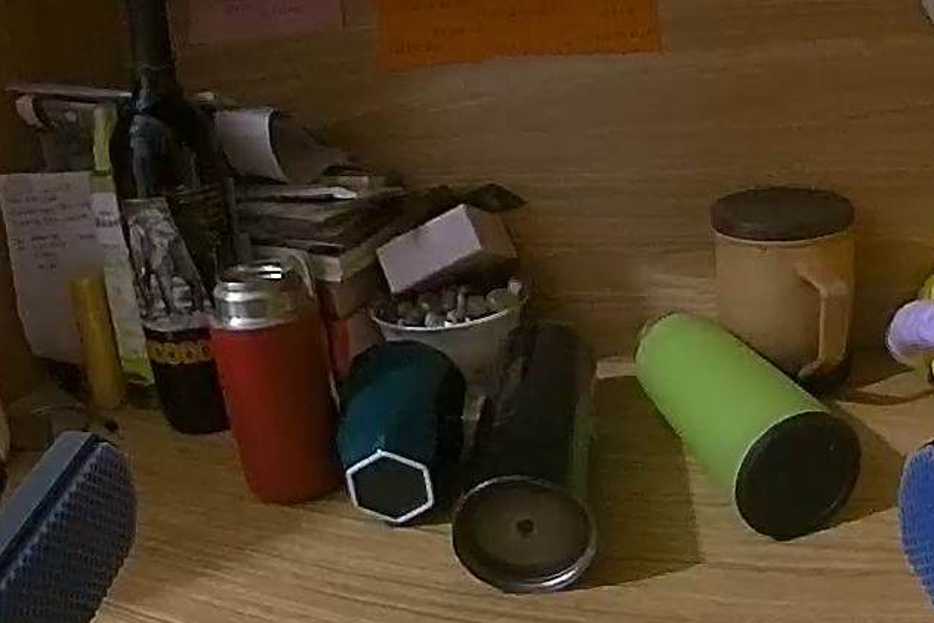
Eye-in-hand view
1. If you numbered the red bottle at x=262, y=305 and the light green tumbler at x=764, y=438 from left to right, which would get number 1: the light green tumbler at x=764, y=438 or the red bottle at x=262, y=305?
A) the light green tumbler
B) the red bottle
B
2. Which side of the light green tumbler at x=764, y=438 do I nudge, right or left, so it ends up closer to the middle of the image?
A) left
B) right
B
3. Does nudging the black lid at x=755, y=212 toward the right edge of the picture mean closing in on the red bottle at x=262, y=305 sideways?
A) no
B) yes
A
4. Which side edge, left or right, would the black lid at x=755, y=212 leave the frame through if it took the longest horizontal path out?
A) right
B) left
B
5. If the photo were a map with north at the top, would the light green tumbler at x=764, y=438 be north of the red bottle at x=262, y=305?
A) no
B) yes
A
